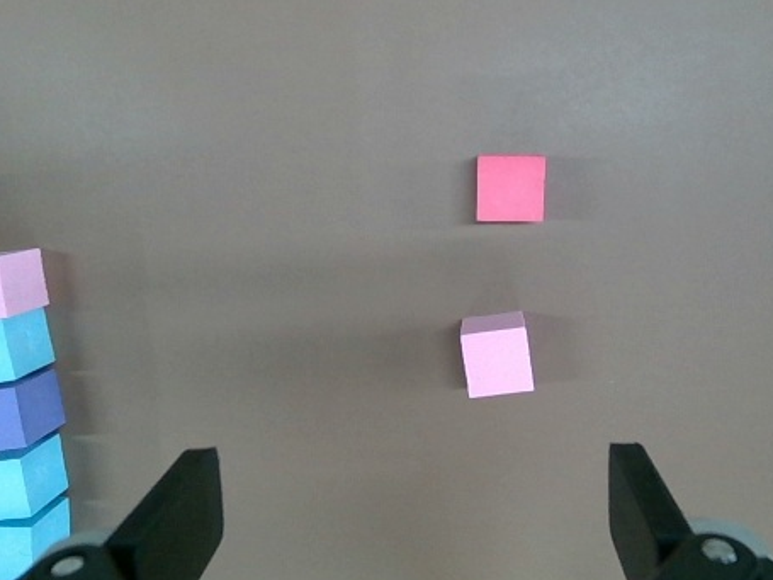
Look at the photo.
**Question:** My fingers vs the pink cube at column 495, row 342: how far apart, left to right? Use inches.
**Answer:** right: 2 inches

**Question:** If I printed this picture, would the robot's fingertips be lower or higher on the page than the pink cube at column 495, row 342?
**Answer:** lower

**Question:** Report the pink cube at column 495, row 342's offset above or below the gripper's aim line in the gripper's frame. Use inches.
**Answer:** down: 4 inches

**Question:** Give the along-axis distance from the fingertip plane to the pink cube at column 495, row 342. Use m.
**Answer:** around 0.42 metres

